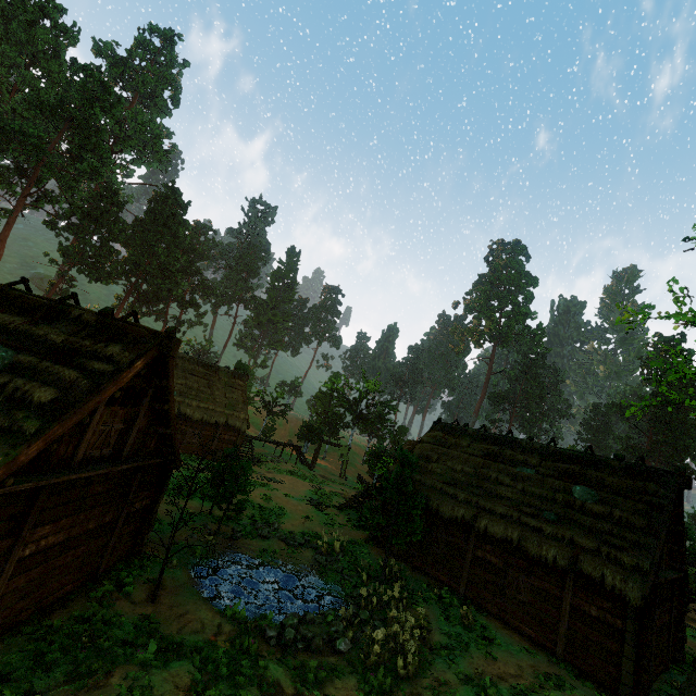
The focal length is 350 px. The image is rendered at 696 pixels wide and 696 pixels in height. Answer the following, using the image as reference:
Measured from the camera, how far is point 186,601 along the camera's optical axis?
11.3 m

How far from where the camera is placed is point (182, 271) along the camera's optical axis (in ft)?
183

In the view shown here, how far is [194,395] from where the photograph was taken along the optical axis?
96.3ft

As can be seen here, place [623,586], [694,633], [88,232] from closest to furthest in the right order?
1. [623,586]
2. [694,633]
3. [88,232]

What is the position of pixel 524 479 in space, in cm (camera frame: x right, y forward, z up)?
(874, 1720, -648)

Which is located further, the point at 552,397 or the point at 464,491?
the point at 552,397

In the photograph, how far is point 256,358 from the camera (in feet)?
232

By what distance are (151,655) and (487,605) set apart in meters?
13.0

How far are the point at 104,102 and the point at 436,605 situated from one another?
6199 centimetres

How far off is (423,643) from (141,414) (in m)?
12.7

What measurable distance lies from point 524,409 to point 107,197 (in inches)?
2999

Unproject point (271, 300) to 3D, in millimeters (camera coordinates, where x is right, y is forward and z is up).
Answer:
(-15408, 69938, 9507)

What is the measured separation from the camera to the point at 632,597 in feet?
37.9

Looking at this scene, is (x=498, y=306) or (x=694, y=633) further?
(x=498, y=306)

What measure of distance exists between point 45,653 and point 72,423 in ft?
16.7

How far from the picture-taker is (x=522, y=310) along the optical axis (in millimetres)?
69875

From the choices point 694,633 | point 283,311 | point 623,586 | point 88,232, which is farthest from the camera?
point 283,311

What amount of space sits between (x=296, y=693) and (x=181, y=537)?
361 inches

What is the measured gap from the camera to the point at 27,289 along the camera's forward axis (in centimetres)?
1117

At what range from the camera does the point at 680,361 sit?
1123 cm

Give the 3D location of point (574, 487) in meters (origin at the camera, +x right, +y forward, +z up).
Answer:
(10.16, 15.59, -6.26)

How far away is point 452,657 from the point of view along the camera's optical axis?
1170cm
